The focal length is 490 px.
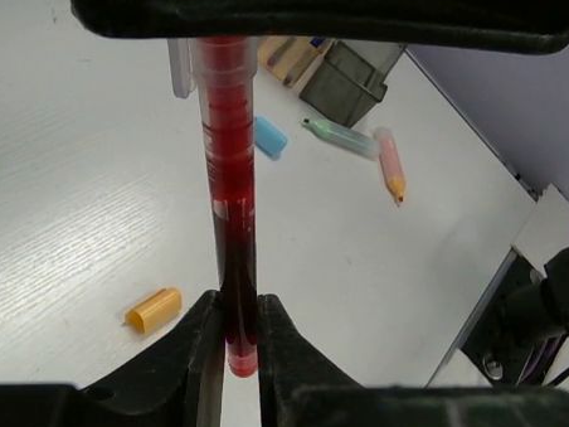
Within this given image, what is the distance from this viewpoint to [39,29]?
1.474 ft

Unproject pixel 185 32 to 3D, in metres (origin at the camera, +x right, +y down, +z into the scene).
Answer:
(-0.012, -0.022, 0.060)

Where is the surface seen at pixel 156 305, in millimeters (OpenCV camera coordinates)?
(-96, 69, 363)

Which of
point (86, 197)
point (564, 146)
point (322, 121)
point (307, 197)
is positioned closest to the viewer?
point (86, 197)

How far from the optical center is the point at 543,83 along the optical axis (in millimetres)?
725

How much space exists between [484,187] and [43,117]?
0.557 m

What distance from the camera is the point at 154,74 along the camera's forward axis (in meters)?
0.492

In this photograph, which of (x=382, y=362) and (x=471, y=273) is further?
(x=471, y=273)

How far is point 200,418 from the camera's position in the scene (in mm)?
86

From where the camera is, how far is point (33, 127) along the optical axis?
15.77 inches

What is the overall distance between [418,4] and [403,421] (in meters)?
0.058

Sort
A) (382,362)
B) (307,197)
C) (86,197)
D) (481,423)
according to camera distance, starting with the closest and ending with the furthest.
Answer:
1. (481,423)
2. (86,197)
3. (382,362)
4. (307,197)

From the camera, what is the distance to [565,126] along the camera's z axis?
0.732 meters

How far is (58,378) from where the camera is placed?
12.69 inches

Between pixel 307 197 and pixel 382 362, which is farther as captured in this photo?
pixel 307 197

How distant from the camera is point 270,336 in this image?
103mm

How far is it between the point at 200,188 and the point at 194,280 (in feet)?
0.303

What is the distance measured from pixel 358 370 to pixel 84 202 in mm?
282

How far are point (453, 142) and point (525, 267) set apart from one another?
0.194m

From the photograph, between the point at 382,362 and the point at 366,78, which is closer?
the point at 382,362

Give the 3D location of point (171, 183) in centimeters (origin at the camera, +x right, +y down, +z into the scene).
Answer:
(-10.2, -2.7, 44.3)

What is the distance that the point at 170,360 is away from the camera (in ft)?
0.290

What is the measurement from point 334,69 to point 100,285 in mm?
345
